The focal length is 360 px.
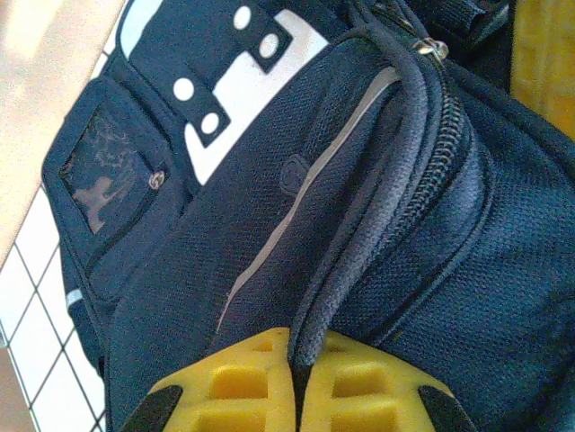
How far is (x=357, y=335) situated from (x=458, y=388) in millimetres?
26

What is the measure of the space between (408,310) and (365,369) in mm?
20

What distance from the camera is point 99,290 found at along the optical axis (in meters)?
0.261

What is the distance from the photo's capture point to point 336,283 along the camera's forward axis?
0.069m

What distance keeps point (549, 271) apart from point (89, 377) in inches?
16.97

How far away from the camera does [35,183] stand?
47.6 centimetres

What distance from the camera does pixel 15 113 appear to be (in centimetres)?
41.4

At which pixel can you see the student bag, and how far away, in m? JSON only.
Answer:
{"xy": [503, 270], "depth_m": 0.081}

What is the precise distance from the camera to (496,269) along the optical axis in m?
0.081

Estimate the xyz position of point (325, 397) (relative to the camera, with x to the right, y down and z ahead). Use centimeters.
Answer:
(0.7, 3.1, 6.1)

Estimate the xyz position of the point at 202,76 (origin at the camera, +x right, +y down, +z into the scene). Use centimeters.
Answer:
(-5.3, -9.0, 22.5)

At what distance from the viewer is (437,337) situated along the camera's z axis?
0.083 meters

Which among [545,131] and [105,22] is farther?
[105,22]

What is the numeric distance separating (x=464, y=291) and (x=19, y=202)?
56.6 centimetres

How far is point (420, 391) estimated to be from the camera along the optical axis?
2.47 inches

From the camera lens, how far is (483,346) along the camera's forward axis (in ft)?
0.267

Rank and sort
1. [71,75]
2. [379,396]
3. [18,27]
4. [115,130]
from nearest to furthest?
[379,396] → [115,130] → [18,27] → [71,75]

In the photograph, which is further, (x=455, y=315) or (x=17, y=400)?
(x=17, y=400)
